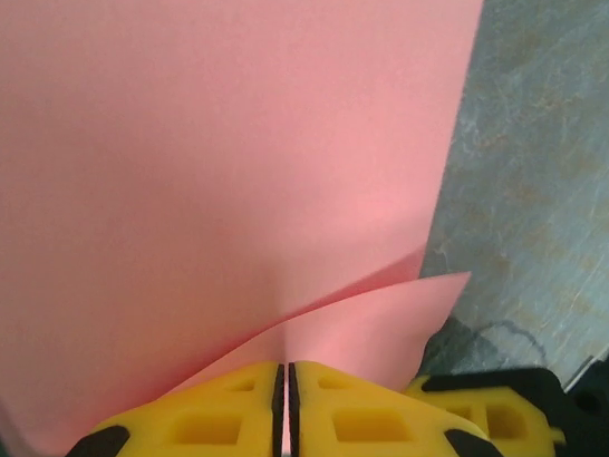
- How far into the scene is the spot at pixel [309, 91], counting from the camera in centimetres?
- About 6.8 cm
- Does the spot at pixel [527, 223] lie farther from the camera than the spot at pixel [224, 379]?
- Yes
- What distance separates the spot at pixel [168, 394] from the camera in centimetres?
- About 7.4 cm
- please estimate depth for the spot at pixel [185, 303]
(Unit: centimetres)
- About 6.8 cm
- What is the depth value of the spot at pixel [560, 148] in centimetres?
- About 16.2 cm
